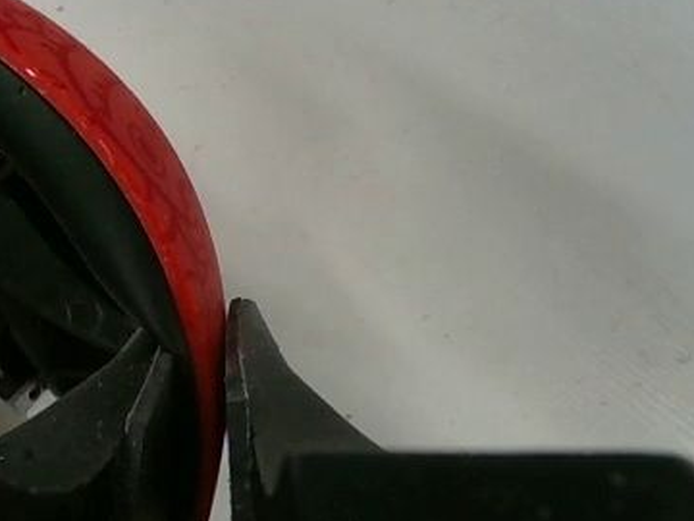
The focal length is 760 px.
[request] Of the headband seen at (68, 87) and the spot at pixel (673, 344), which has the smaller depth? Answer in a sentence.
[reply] Between the spot at pixel (673, 344) and the headband seen at (68, 87), the nearer to the camera turns out to be the headband seen at (68, 87).
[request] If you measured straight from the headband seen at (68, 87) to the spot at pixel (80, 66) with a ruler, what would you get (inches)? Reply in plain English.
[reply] Straight-line distance, the headband seen at (68, 87) to the spot at pixel (80, 66): 0.3 inches.
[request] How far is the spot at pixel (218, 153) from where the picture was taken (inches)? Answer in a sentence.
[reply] The spot at pixel (218, 153) appears at a camera distance of 18.8 inches.
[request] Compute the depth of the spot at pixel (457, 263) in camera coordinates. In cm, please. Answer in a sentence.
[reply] From the lens, the spot at pixel (457, 263) is about 40.5 centimetres away.
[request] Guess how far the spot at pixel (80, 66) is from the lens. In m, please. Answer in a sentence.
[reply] In this image, the depth of the spot at pixel (80, 66) is roughly 0.110 metres.
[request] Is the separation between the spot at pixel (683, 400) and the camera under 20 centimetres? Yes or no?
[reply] No
